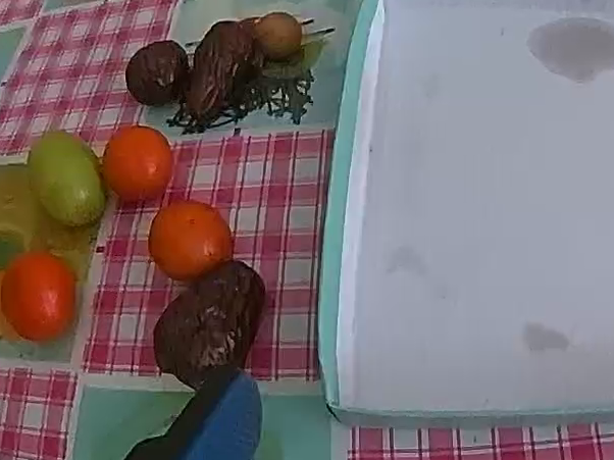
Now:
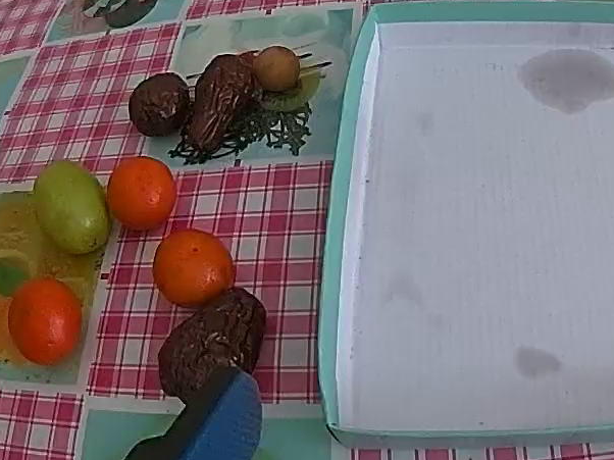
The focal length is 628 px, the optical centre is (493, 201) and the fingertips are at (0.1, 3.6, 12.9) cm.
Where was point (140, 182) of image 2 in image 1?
[136, 151]
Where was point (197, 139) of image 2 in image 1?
[195, 107]
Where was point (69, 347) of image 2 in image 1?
[64, 322]
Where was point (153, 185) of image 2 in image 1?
[150, 154]
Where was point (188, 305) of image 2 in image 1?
[184, 278]
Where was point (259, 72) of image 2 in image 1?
[260, 39]
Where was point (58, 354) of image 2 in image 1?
[52, 330]
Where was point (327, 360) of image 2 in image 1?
[328, 336]
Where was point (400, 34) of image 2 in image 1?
out of view
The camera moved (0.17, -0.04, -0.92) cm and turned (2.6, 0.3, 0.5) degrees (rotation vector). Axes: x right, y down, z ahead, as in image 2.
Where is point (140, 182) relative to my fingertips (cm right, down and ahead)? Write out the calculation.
Match in image 1: (136, 151)
Lens distortion: too large to triangulate
Estimated depth ≈ 26.6 cm
Right of the camera ≈ -16.9 cm
Down from the camera ≈ -0.9 cm
From the fingertips = (right, down, depth) - fingertips = (-16.9, -0.9, 26.6) - (0.1, 3.6, 12.9) = (-17.0, -4.5, 13.7) cm
Would the fingertips close on that exact spot? no
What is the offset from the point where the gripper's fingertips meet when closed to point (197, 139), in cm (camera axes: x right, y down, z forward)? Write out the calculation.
Match in image 1: (195, 107)
Lens distortion: too large to triangulate
Estimated depth ≈ 29.7 cm
Right of the camera ≈ -15.3 cm
Down from the camera ≈ -3.2 cm
From the fingertips = (right, down, depth) - fingertips = (-15.3, -3.2, 29.7) - (0.1, 3.6, 12.9) = (-15.4, -6.8, 16.8) cm
Would the fingertips close on that exact spot? no
